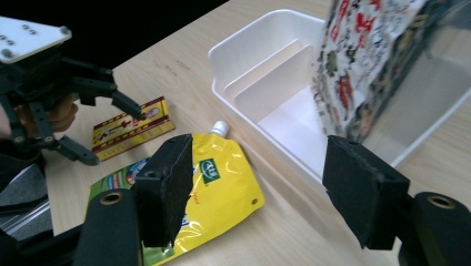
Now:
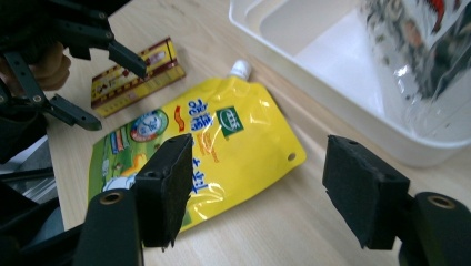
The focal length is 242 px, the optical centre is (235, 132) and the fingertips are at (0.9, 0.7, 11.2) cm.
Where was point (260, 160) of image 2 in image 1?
[231, 203]
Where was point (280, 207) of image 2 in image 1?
[246, 242]
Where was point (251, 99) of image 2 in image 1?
[227, 153]
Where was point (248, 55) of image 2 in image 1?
[226, 116]
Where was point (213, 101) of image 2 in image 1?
[197, 153]
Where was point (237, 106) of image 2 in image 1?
[215, 159]
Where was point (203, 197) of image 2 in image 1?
[185, 233]
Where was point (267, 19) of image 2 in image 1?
[240, 95]
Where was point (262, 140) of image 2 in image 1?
[234, 186]
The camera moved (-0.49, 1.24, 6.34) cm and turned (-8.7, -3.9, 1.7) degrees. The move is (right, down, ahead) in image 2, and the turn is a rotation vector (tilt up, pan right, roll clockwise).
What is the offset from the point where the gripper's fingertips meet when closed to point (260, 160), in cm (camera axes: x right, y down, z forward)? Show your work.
Same point in image 1: (231, 203)
Lens distortion: small
With the camera's turn undone = (231, 203) rotated by (8.7, 3.9, -1.7) degrees = (249, 164)
Parallax in x = 249 - 260 = -11 px
Pixels from centre = 249 - 235 = 14 px
Depth = (focal length * move right - pixels from centre * move ahead) / parallax = (242 * (-0.49) - 14 * 6.34) / (-11) = (-118.58 - 88.76) / (-11) = -207.34 / (-11) = 18.8 cm
Right of the camera = (x - centre x) * depth / focal length = (260 - 235) * 18.8 / 242 = 1.9 cm
Down from the camera = (y - centre y) * depth / focal length = (160 - 132) * 18.8 / 242 = 2.2 cm
Offset = (right, down, depth) - fingertips = (1.9, 2.2, 18.8) - (0.9, 0.7, 11.2) = (1.0, 1.5, 7.6) cm
Between the fingers? no
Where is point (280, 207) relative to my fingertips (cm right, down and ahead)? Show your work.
Same point in image 1: (246, 242)
Lens distortion: small
With the camera's turn undone = (246, 242) rotated by (8.7, 3.9, -1.7) degrees = (264, 200)
Parallax in x = 264 - 280 = -16 px
Pixels from centre = 264 - 235 = 29 px
Depth = (focal length * move right - pixels from centre * move ahead) / parallax = (242 * (-0.49) - 29 * 6.34) / (-16) = (-118.58 - 183.86) / (-16) = -302.44 / (-16) = 18.9 cm
Right of the camera = (x - centre x) * depth / focal length = (280 - 235) * 18.9 / 242 = 3.5 cm
Down from the camera = (y - centre y) * depth / focal length = (207 - 132) * 18.9 / 242 = 5.9 cm
Offset = (right, down, depth) - fingertips = (3.5, 5.9, 18.9) - (0.9, 0.7, 11.2) = (2.6, 5.2, 7.7) cm
Between the fingers? no
